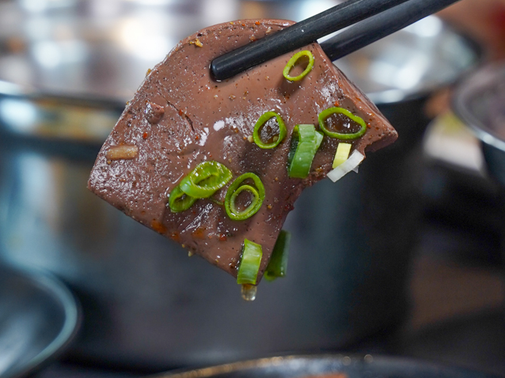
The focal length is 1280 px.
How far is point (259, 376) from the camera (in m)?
0.317
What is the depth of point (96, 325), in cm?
34.9
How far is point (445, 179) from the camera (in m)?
0.432
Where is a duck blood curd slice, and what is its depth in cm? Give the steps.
Position in the image: (224, 137)
Edge pixels: (103, 197), (350, 83)
Apparent size = sqrt((350 - 103)^2 + (197 - 83)^2) = 272 px
Physical size: about 5.5 cm
Distance = focal length * physical size / apparent size = 1280 * 5.5 / 272 = 25.9 cm
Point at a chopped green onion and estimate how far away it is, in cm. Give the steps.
Position in the image: (302, 149)
Edge pixels: (295, 176), (309, 125)
Apparent size = sqrt((309 - 295)^2 + (176 - 125)^2) = 53 px
Physical size: about 1.1 cm
Distance = focal length * physical size / apparent size = 1280 * 1.1 / 53 = 26.6 cm
